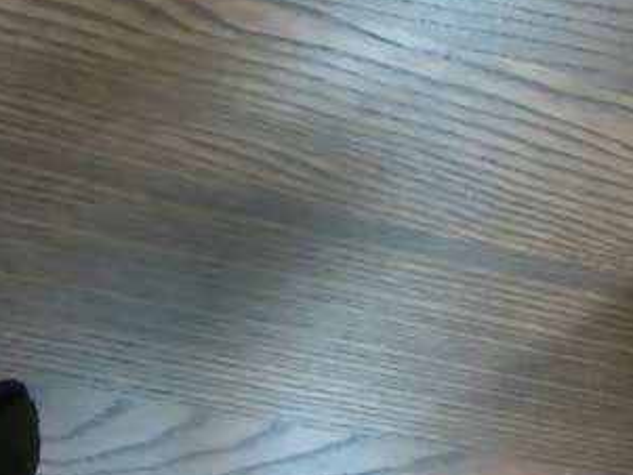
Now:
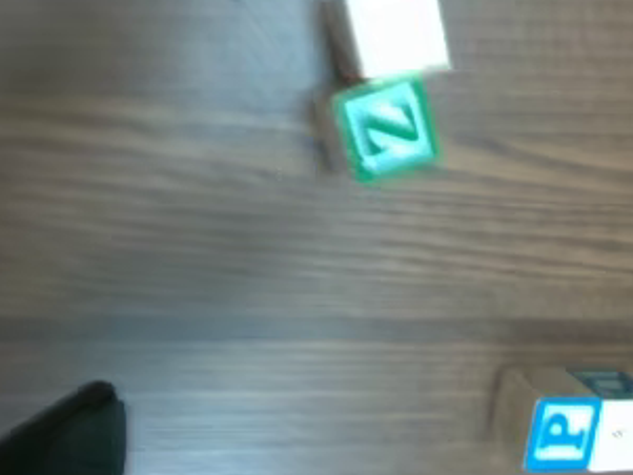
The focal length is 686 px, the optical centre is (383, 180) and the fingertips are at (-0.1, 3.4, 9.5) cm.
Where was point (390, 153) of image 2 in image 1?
out of view
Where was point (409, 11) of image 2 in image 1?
out of view
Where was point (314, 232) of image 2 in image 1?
out of view
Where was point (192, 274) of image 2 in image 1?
[553, 223]
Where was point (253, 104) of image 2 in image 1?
out of view
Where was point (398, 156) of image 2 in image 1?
out of view
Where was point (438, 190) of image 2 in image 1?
out of view
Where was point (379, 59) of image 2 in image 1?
out of view
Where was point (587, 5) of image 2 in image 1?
out of view
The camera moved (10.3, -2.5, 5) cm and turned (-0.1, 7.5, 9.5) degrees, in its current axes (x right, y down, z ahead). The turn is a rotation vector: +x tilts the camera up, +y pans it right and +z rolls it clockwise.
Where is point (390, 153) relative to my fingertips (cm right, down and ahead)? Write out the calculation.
In image 1: out of view, so can't triangulate
Estimated depth ≈ 22.6 cm
Right of the camera = (x − centre x) × depth ÷ focal length = (390 − 383) × 22.6 ÷ 686 = 0.2 cm
Down from the camera = (y − centre y) × depth ÷ focal length = (153 − 180) × 22.6 ÷ 686 = -0.9 cm
Offset = (right, down, depth) − fingertips = (0.2, -0.9, 22.6) − (-0.1, 3.4, 9.5) = (0.3, -4.3, 13.1) cm
Between the fingers? no
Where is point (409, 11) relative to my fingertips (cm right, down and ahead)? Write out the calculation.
In image 1: out of view, so can't triangulate
Estimated depth ≈ 21.9 cm
Right of the camera = (x − centre x) × depth ÷ focal length = (409 − 383) × 21.9 ÷ 686 = 0.8 cm
Down from the camera = (y − centre y) × depth ÷ focal length = (11 − 180) × 21.9 ÷ 686 = -5.4 cm
Offset = (right, down, depth) − fingertips = (0.8, -5.4, 21.9) − (-0.1, 3.4, 9.5) = (0.9, -8.8, 12.4) cm
Between the fingers? no
